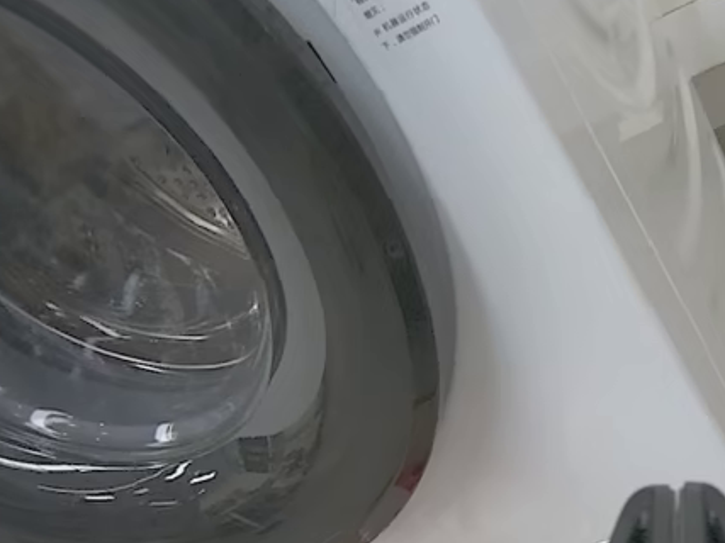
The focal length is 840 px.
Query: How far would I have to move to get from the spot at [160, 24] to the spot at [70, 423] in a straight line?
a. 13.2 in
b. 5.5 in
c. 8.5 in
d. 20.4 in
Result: a.
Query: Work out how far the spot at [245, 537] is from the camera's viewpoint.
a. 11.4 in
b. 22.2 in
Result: b.
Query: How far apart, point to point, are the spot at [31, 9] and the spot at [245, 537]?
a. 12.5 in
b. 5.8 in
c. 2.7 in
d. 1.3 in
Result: a.
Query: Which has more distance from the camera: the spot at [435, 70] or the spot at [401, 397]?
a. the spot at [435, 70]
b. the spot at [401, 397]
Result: b.
